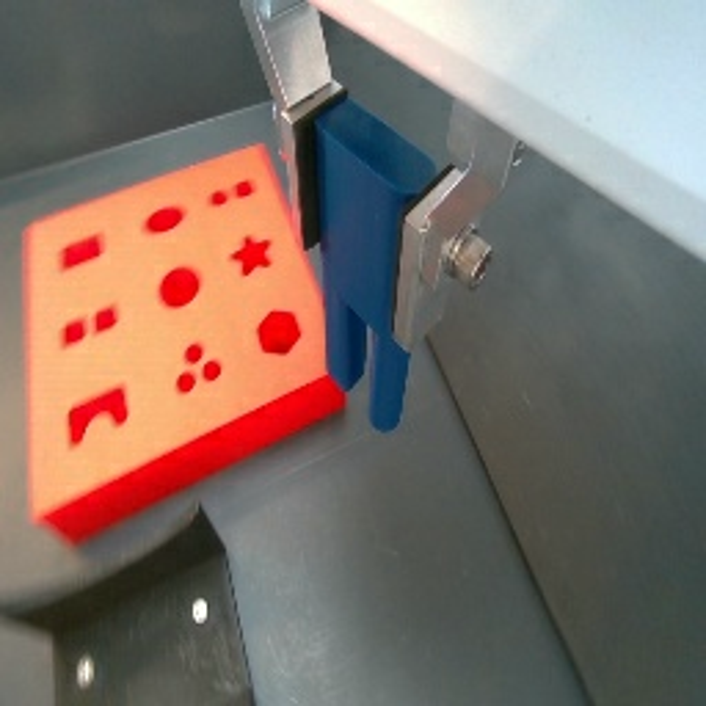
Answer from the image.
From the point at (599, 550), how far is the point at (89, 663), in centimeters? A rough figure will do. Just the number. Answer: 34
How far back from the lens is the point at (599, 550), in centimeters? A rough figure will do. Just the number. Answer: 28
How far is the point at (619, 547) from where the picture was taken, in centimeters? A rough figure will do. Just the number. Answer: 27
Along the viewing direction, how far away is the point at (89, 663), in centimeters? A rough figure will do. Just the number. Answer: 28
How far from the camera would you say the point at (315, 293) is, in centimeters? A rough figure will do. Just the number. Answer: 37
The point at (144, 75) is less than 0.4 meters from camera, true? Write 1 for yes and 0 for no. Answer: 0
